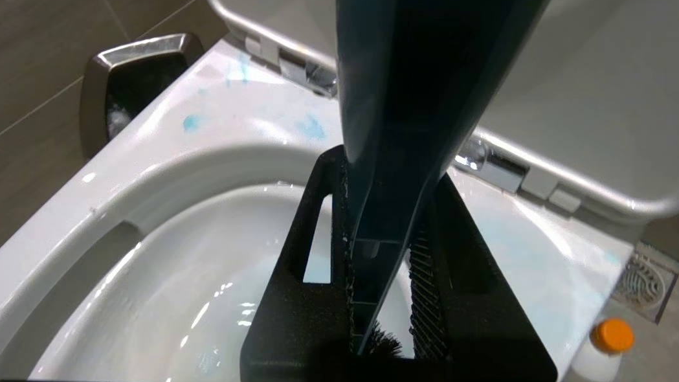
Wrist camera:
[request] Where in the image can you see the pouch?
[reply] I can't find the pouch in this picture.
[request] Which sits closer to the camera, pixel column 551, row 53 or the floor drain, in this frame?
[reply] Closer: pixel column 551, row 53
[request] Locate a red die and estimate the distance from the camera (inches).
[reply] I can't answer that: there isn't a red die in the photo.
[request] Looking at this photo, is pixel column 556, row 188 or pixel column 591, row 128 farther from where the picture was taken?
[reply] I think pixel column 556, row 188.
